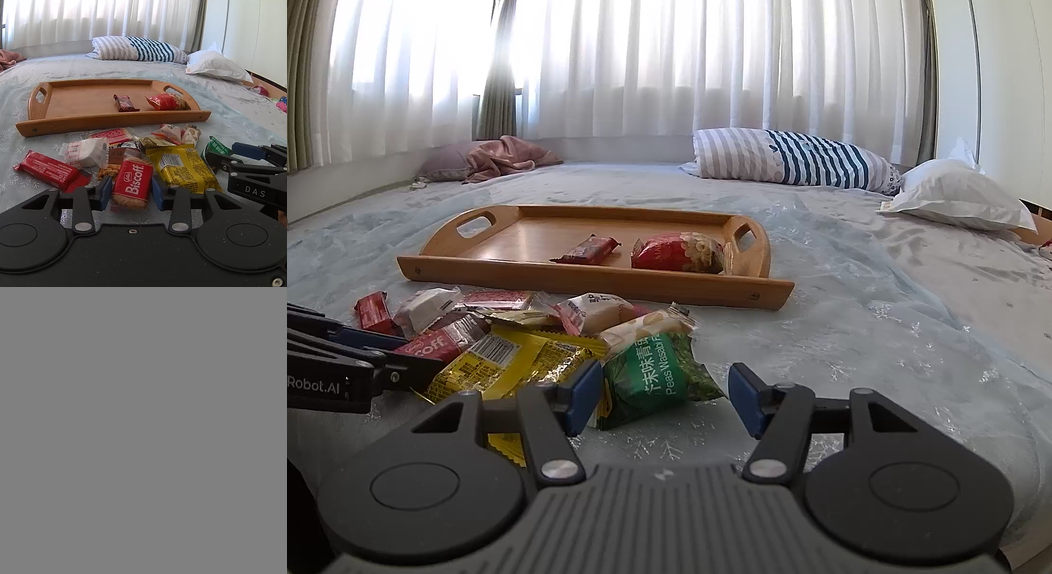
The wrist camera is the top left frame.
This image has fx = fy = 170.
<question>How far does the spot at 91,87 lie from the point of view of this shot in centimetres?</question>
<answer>42.5 cm</answer>
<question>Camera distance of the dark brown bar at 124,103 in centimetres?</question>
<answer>30.9 cm</answer>
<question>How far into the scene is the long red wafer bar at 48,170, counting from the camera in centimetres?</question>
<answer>14.9 cm</answer>
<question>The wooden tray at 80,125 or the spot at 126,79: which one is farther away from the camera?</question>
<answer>The spot at 126,79</answer>
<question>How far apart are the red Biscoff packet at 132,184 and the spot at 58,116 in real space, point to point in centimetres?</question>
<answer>20.9 cm</answer>
